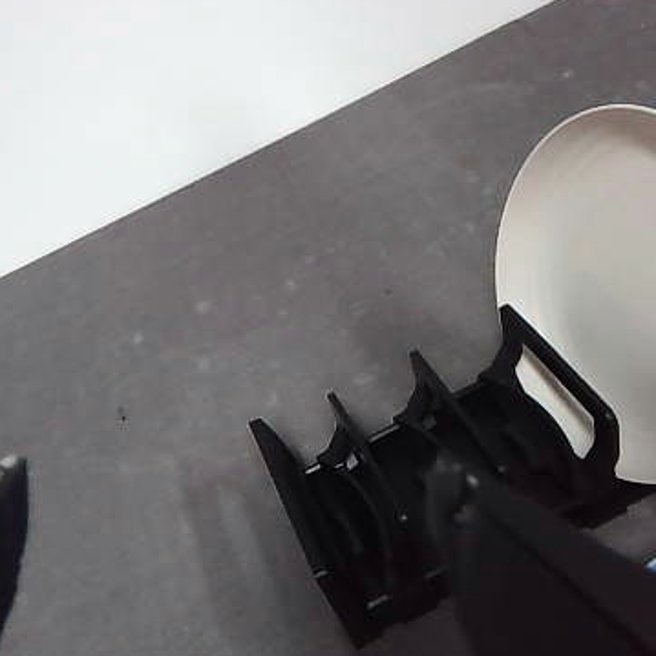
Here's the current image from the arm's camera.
1. Would the hand remain short of the cream-white plate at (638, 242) following a 9 in forward move along its axis?
[A] No
[B] Yes
B
